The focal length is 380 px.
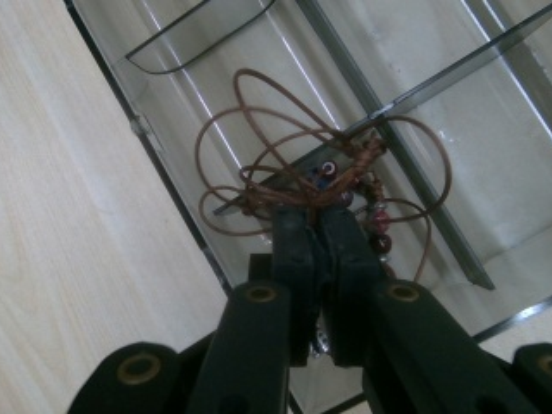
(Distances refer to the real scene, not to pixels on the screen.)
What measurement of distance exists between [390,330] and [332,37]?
0.113 m

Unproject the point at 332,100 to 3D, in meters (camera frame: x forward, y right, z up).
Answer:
(0.138, 0.021, 0.039)

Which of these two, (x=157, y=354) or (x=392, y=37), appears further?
(x=392, y=37)

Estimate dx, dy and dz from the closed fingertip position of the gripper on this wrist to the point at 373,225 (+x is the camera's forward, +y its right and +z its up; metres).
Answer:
(0.018, 0.026, 0.000)

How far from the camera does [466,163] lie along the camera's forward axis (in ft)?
0.435

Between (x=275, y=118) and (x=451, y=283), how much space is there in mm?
88

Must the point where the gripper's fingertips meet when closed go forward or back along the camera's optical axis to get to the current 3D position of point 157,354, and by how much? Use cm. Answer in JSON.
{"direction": "back", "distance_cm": 5.5}

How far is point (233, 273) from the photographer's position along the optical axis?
0.473ft

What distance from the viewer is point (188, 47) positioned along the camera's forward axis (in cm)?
13.9

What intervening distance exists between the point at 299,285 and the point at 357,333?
1.5 cm

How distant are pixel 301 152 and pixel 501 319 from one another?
0.269 ft

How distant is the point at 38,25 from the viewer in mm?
155

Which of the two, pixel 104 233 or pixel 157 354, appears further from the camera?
pixel 104 233

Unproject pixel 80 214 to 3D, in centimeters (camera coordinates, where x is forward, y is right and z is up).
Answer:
(15.3, -8.0, -0.3)

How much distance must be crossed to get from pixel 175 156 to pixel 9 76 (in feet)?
0.269

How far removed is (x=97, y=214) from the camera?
152mm

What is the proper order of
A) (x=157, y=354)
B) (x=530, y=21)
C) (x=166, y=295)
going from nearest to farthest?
(x=157, y=354) < (x=530, y=21) < (x=166, y=295)

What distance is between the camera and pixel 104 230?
15.2 centimetres

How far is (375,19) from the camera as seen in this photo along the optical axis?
0.447 ft

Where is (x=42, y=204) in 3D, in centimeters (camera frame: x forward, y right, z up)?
(15.6, -9.8, 0.1)

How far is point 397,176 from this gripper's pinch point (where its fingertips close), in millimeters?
45

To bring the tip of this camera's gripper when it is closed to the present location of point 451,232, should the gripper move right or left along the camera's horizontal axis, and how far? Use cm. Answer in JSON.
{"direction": "right", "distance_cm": 5.4}

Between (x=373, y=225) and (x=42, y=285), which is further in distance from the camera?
(x=42, y=285)

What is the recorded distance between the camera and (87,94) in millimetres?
152

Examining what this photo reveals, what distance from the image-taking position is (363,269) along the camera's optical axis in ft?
0.248

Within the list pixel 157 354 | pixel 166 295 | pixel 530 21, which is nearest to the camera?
pixel 157 354
